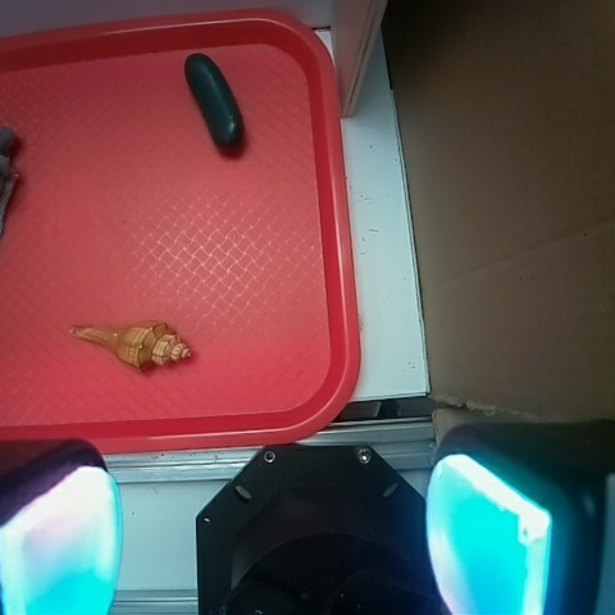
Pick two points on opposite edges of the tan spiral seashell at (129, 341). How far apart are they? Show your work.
True size ≈ 2.8 cm
Endpoints: (129, 327), (131, 364)
Size in pixels = sqrt((131 - 129)^2 + (364 - 327)^2) = 37 px
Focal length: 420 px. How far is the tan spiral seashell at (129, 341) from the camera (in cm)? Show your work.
Distance from the camera = focal length * true size / size in pixels = 420 * 2.8 / 37 = 31.8 cm
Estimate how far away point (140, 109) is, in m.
0.34
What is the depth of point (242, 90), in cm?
34.6
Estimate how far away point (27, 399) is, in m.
0.32
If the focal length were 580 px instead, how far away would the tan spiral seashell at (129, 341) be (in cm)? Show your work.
Distance from the camera = focal length * true size / size in pixels = 580 * 2.8 / 37 = 43.9 cm
